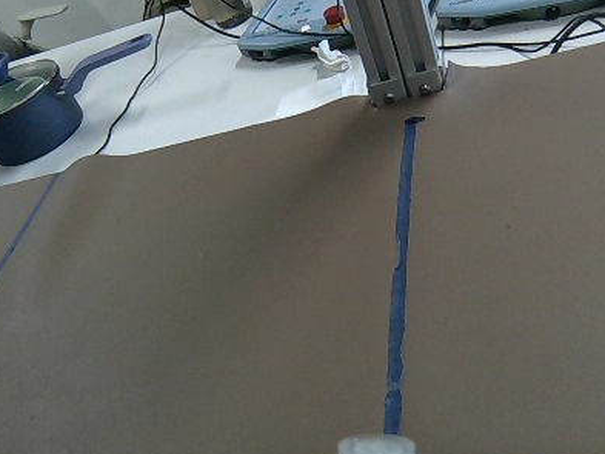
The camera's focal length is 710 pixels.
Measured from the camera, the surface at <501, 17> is 894 mm away.
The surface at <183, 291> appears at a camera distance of 553 mm.
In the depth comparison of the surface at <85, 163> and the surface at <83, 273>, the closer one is the surface at <83, 273>.
